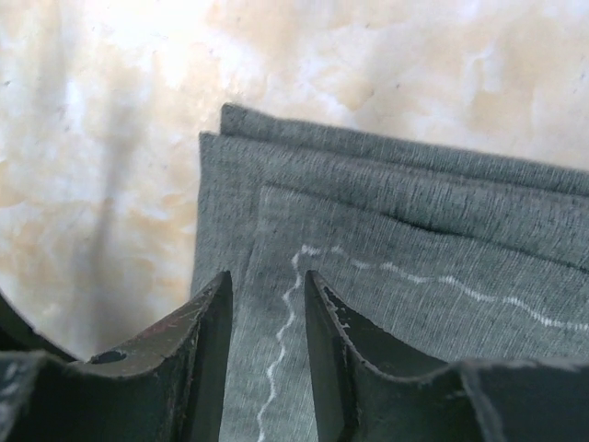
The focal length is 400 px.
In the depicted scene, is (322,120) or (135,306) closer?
(322,120)

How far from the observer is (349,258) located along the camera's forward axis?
153 mm

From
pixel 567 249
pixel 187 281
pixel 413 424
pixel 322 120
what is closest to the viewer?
pixel 413 424

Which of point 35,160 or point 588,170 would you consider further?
point 35,160

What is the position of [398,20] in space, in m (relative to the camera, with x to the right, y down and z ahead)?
(0.037, -0.071, 0.143)

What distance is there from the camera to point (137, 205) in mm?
192

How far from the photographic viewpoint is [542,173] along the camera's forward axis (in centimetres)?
13.9

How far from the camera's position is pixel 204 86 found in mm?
169

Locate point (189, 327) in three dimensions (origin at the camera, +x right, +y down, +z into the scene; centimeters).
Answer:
(-2.4, 2.4, 8.9)

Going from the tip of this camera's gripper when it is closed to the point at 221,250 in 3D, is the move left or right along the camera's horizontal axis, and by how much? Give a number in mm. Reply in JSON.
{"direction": "left", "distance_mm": 22}

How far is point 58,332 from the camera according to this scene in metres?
0.23

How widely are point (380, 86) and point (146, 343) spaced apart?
0.12m

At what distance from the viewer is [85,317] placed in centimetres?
21.7

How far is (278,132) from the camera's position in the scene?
0.535 ft

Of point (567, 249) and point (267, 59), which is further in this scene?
point (267, 59)

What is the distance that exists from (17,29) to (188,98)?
0.10 m

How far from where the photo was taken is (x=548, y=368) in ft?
0.11

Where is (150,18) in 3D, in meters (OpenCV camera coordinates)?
(-0.063, -0.088, 0.170)

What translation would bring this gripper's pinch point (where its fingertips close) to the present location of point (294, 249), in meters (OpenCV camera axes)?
(0.010, -0.010, 0.010)

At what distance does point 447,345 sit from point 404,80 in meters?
0.10

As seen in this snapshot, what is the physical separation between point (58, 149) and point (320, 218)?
0.14m

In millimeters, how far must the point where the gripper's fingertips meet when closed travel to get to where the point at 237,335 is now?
48

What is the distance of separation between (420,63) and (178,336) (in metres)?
0.12

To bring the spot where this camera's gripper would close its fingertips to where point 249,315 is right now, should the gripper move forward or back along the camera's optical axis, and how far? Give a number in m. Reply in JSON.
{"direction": "forward", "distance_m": 0.027}

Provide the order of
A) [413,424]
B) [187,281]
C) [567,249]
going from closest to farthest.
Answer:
1. [413,424]
2. [567,249]
3. [187,281]

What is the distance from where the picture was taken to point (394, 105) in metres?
0.15

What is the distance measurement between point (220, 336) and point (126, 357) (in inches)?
1.59
